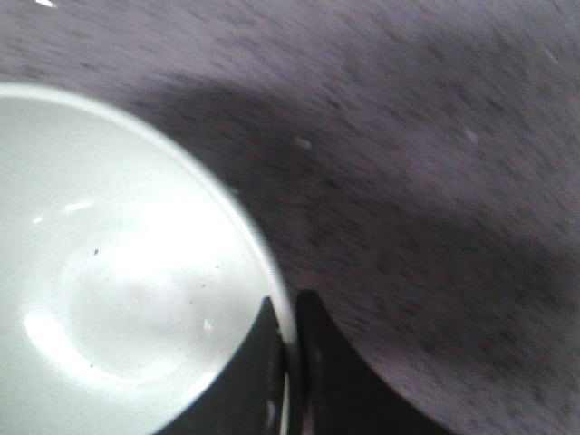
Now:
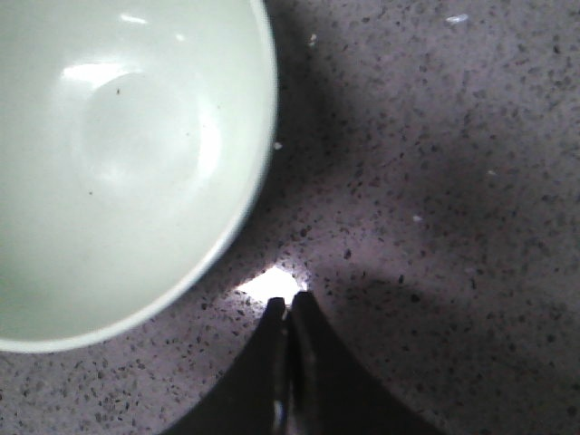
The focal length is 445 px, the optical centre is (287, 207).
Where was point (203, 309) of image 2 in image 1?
out of view
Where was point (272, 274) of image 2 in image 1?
out of view
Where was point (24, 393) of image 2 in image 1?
out of view
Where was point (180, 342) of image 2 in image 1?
out of view
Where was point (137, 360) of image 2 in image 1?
out of view
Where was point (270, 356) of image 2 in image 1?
on the gripper
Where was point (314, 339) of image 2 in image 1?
on the gripper
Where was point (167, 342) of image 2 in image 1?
out of view
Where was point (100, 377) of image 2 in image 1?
out of view
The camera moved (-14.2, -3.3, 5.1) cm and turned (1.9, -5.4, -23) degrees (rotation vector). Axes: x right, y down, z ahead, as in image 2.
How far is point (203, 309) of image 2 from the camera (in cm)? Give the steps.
In image 1: out of view, so can't triangulate
Depth by eye ≈ 16.6 cm
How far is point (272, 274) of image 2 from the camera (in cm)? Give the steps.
In image 1: out of view, so can't triangulate
Depth by eye ≈ 16.3 cm
